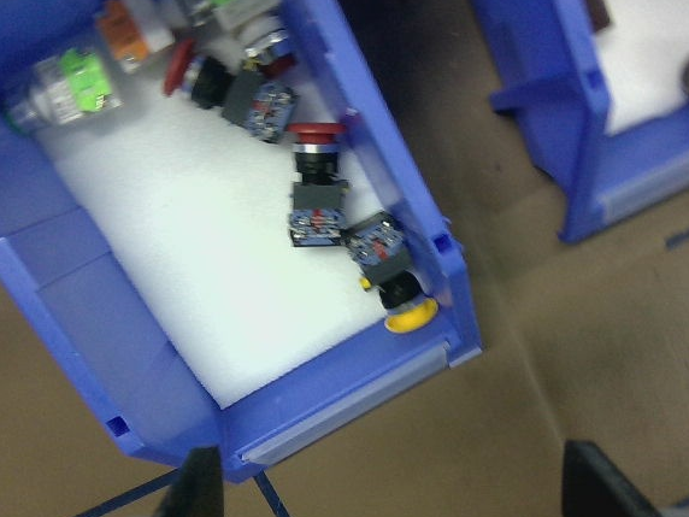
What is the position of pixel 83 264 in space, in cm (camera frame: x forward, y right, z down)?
(33.1, -15.4, 0.4)

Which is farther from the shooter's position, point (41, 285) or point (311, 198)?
point (311, 198)

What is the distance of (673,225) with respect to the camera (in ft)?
1.424

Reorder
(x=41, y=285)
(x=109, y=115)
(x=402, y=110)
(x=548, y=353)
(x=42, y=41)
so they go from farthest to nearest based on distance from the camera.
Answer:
(x=548, y=353), (x=402, y=110), (x=109, y=115), (x=42, y=41), (x=41, y=285)

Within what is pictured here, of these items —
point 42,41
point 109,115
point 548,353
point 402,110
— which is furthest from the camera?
point 548,353

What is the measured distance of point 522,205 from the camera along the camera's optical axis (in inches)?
16.57

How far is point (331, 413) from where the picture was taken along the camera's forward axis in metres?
0.366

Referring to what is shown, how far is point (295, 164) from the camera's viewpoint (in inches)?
13.75

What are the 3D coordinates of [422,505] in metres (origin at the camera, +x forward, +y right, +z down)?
(0.468, 0.065, 0.207)

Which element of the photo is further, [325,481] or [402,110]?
[325,481]

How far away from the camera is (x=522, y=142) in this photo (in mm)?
411

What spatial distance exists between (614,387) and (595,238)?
0.129 metres

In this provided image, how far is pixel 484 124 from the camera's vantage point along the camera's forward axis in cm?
40.6

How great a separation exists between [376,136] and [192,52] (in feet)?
0.449

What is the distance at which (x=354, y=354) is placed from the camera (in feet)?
1.293

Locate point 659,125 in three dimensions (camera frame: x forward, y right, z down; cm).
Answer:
(38.8, 22.1, -9.3)

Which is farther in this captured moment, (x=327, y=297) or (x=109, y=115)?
(x=327, y=297)

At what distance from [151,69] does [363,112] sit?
0.165 meters

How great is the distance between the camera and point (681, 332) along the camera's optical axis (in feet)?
1.489

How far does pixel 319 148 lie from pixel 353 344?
0.144m

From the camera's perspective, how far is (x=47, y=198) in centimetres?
32.9

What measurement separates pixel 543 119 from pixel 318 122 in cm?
14.4

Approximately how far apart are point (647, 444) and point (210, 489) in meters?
0.458
